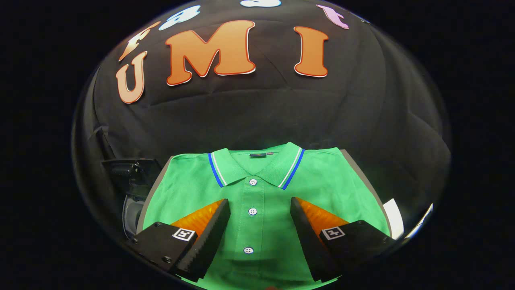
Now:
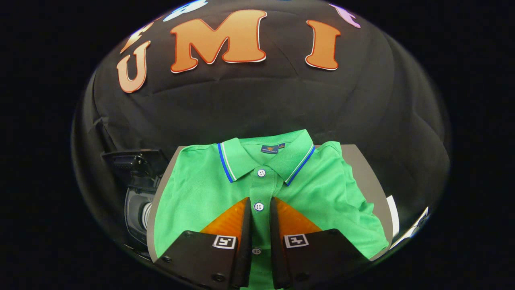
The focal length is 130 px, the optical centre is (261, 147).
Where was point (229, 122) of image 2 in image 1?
[224, 134]
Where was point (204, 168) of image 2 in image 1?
[191, 174]
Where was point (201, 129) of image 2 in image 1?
[197, 141]
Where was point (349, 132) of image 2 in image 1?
[345, 139]
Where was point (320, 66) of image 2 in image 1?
[309, 74]
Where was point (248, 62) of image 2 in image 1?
[239, 74]
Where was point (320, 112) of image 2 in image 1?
[312, 120]
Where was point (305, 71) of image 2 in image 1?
[295, 80]
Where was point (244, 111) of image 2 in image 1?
[237, 122]
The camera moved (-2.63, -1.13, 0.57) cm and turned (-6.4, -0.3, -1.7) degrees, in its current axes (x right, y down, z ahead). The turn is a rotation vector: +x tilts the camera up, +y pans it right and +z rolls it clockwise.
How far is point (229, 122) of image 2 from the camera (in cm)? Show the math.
Same point in image 1: (224, 134)
Lens distortion: small
Without the rotation = (224, 134) rotated by (6.4, 0.3, 1.7) degrees = (225, 118)
Parallax in x = 225 - 229 = -4 px, too small to triangulate
Depth by eye ~ 58.6 cm
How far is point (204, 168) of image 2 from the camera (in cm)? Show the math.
Same point in image 1: (191, 174)
Lens distortion: too large to triangulate
Depth by eye ~ 17.2 cm
